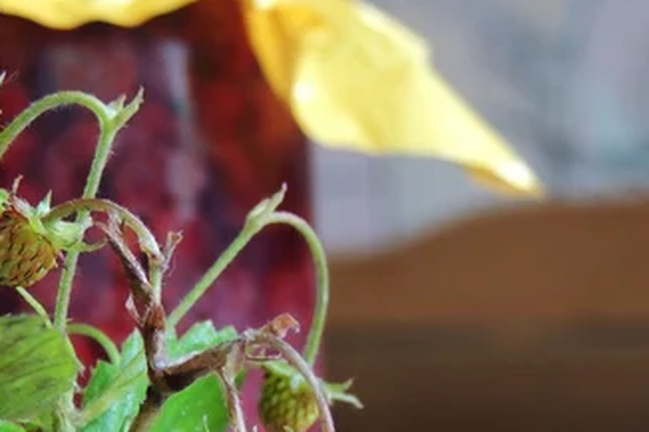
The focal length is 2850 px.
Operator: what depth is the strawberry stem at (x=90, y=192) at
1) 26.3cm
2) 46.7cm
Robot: 1
